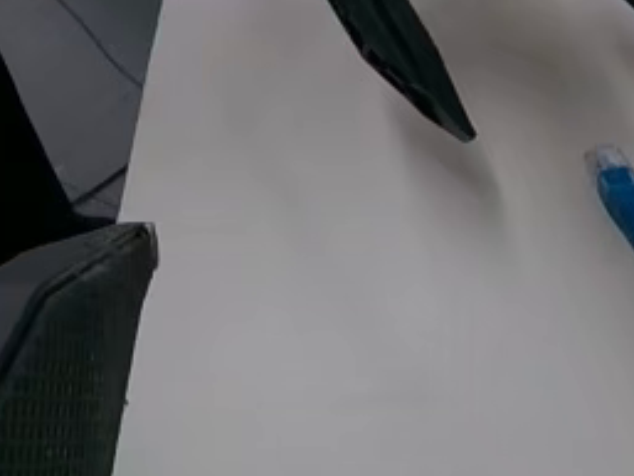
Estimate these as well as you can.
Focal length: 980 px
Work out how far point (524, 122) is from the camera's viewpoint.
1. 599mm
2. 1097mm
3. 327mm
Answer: 3
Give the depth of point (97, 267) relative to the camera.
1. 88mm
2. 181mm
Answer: 1
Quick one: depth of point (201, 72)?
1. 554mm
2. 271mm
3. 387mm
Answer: 3
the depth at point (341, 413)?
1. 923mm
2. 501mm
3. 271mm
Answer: 3
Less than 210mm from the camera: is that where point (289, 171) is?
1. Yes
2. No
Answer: 2
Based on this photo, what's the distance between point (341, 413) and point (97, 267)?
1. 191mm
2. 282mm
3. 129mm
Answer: 1
